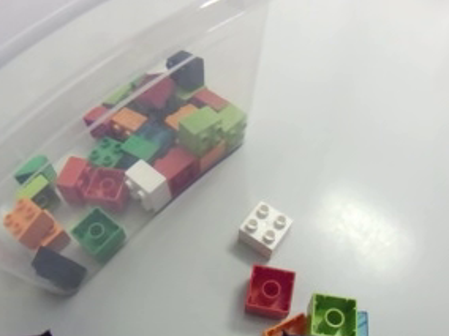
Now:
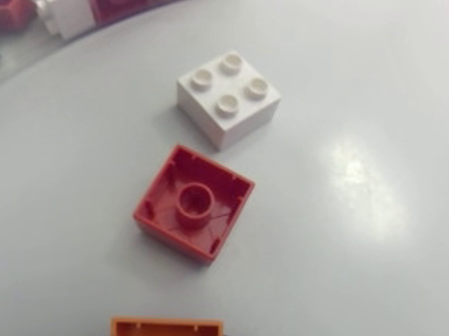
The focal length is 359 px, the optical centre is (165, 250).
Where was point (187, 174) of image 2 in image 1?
[263, 277]
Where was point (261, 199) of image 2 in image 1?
[300, 279]
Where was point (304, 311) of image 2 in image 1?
hidden
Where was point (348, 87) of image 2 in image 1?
[324, 195]
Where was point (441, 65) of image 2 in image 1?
[377, 147]
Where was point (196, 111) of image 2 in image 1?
[254, 243]
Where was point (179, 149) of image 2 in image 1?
[255, 266]
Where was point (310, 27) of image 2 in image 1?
[292, 161]
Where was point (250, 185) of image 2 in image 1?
[294, 273]
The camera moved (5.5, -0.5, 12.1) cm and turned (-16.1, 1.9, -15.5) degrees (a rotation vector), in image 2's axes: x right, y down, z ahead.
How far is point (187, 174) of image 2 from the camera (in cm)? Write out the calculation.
Same point in image 1: (263, 277)
Lens distortion: small
With the camera's turn undone = (263, 277) rotated by (16.1, -1.9, 15.5) degrees = (254, 200)
Parallax in x = 254 - 187 = 67 px
Pixels from centre = 254 - 165 = 89 px
Depth = (focal length * move right - pixels from centre * move ahead) / parallax = (359 * 5.5 - 89 * 12.1) / 67 = (1974.5 - 1076.9) / 67 = 897.6 / 67 = 13.4 cm
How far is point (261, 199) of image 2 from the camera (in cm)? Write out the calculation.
Same point in image 1: (300, 279)
Lens distortion: too large to triangulate
Depth by eye: about 14.3 cm
